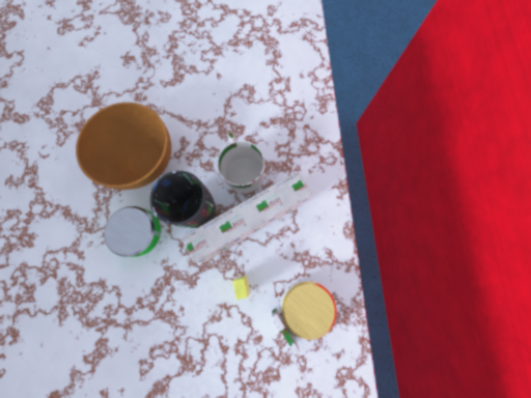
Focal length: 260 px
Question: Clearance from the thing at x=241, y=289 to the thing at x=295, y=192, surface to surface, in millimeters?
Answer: 51

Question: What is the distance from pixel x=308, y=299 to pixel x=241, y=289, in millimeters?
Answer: 106

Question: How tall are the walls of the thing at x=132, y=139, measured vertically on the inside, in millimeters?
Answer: 74

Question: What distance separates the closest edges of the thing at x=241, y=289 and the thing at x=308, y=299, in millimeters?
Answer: 53

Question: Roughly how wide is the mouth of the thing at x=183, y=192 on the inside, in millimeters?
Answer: 71

